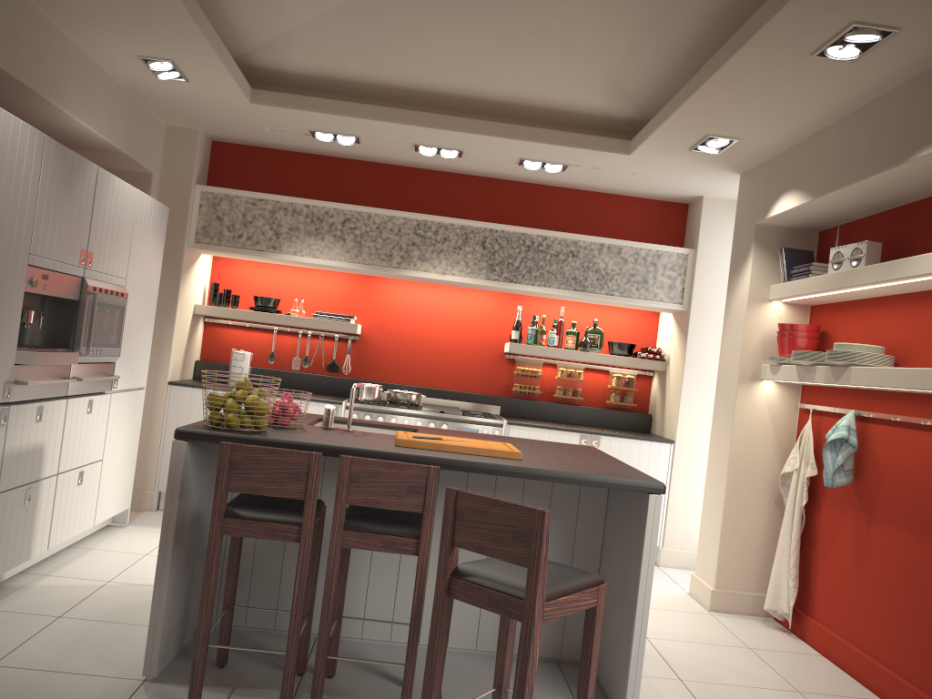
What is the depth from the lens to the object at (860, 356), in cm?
438.5
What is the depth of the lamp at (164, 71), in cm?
495.8
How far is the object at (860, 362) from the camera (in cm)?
438.4
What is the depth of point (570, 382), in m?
7.123
